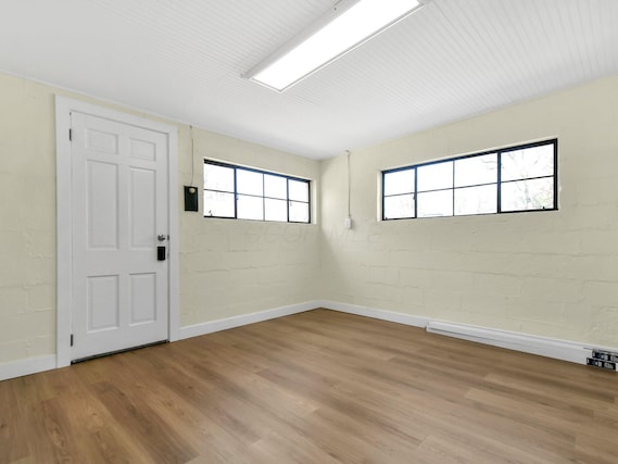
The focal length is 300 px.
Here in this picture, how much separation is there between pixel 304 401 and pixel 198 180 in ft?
8.92

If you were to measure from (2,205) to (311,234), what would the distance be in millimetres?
3580

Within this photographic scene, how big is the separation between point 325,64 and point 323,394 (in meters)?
2.49

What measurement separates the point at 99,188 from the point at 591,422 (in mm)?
4176

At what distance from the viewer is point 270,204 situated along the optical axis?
4550 millimetres

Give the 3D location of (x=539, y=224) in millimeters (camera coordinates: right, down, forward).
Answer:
(2296, -77, 3003)

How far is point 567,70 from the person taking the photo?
8.30 feet

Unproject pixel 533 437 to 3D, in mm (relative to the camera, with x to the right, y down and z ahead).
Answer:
(1240, 1132, 1662)

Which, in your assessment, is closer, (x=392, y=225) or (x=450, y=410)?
(x=450, y=410)

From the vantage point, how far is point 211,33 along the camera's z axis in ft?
6.74

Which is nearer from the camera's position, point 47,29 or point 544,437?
point 544,437

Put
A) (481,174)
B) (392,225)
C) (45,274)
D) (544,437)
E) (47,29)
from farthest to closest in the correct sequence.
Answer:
(392,225) → (481,174) → (45,274) → (47,29) → (544,437)

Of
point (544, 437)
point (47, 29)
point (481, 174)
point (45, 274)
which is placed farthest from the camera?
point (481, 174)

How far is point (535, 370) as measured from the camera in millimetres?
2559

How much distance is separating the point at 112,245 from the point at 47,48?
65.5 inches

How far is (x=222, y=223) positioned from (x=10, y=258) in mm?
1948

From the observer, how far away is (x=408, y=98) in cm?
302

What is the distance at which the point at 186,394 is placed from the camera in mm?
2193

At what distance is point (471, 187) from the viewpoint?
3.56 m

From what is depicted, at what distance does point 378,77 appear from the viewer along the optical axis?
262cm

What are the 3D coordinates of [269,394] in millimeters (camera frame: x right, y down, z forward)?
(-281, 1171, 2190)

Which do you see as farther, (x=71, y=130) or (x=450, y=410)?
(x=71, y=130)

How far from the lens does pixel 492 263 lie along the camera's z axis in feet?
10.9
